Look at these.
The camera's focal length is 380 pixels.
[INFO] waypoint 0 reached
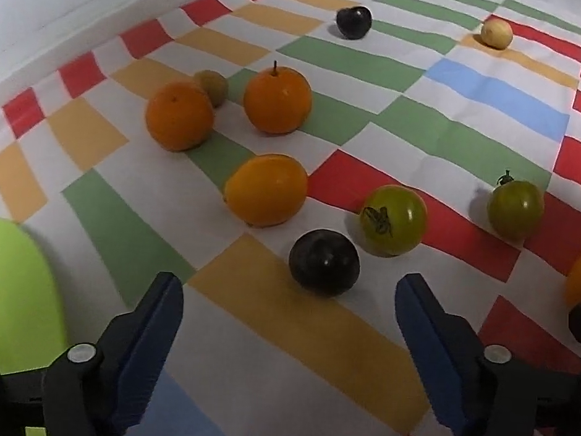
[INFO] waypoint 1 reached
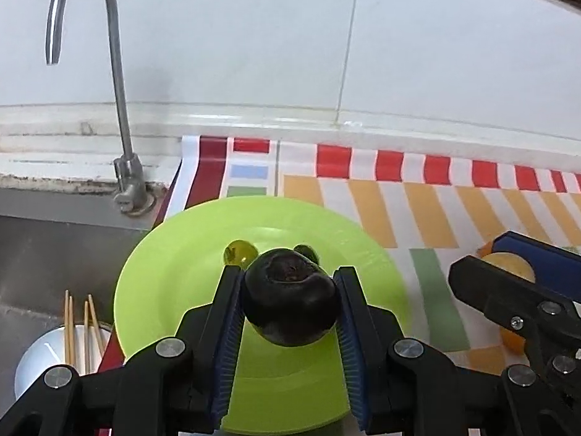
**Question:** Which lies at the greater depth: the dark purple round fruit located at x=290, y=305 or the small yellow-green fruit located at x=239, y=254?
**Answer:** The small yellow-green fruit.

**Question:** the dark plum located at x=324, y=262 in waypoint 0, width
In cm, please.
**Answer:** 2.8 cm.

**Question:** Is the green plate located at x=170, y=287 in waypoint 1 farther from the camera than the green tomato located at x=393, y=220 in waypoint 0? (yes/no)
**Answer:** Yes.

